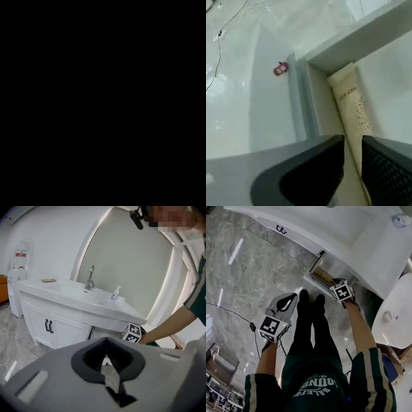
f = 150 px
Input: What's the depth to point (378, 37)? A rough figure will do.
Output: About 16 centimetres.
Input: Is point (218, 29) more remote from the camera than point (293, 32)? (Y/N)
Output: Y.
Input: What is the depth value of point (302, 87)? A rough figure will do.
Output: About 16 centimetres.
